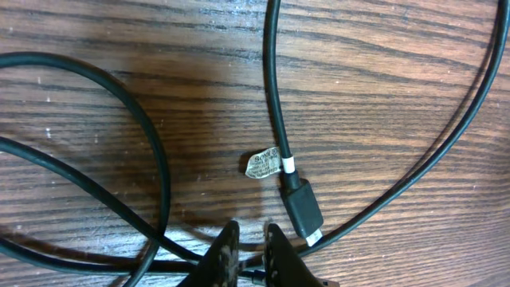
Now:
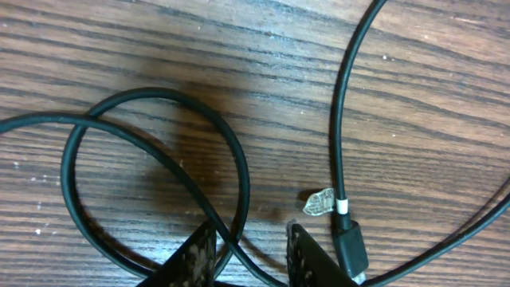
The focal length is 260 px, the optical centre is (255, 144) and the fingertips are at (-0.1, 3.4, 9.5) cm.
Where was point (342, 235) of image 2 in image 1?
[291, 195]
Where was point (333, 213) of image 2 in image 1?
[281, 173]
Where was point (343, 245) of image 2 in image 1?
[293, 205]
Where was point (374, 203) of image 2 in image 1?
[324, 158]
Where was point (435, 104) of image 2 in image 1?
[378, 43]
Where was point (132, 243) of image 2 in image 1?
[57, 235]
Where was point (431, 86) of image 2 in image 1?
[372, 23]
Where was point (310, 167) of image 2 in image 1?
[248, 127]
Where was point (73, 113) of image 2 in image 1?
out of view
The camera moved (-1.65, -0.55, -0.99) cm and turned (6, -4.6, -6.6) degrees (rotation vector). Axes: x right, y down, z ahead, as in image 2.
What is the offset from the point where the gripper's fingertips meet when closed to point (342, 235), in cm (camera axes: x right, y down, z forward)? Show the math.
Match in image 1: (291, 195)
Lens distortion: small
Corrected for the turn = (291, 195) rotated by (-6, 4.6, 6.6) degrees = (306, 230)
Parallax in x = 306 - 342 = -36 px
Pixels from centre = 306 - 255 = 51 px
Depth = (focal length * move right - pixels from centre * move ahead) / parallax = (260 * (-1.65) - 51 * (-0.99)) / (-36) = (-429 - (-50.49)) / (-36) = -378.51 / (-36) = 10.5 cm
Right of the camera = (x - centre x) * depth / focal length = (342 - 255) * 10.5 / 260 = 3.5 cm
Down from the camera = (y - centre y) * depth / focal length = (235 - 144) * 10.5 / 260 = 3.7 cm
From the fingertips = (right, down, depth) - fingertips = (3.5, 3.7, 10.5) - (-0.1, 3.4, 9.5) = (3.6, 0.3, 1.0) cm
Between the fingers? maybe
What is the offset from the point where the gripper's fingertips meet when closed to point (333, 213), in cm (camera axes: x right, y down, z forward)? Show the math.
Match in image 1: (281, 173)
Lens distortion: small
Corrected for the turn = (281, 173) rotated by (-6, 4.6, 6.6) degrees = (298, 206)
Parallax in x = 298 - 333 = -35 px
Pixels from centre = 298 - 255 = 43 px
Depth = (focal length * move right - pixels from centre * move ahead) / parallax = (260 * (-1.65) - 43 * (-0.99)) / (-35) = (-429 - (-42.57)) / (-35) = -386.43 / (-35) = 11.0 cm
Right of the camera = (x - centre x) * depth / focal length = (333 - 255) * 11.0 / 260 = 3.3 cm
Down from the camera = (y - centre y) * depth / focal length = (213 - 144) * 11.0 / 260 = 2.9 cm
From the fingertips = (right, down, depth) - fingertips = (3.3, 2.9, 11.0) - (-0.1, 3.4, 9.5) = (3.4, -0.5, 1.5) cm
Between the fingers? no
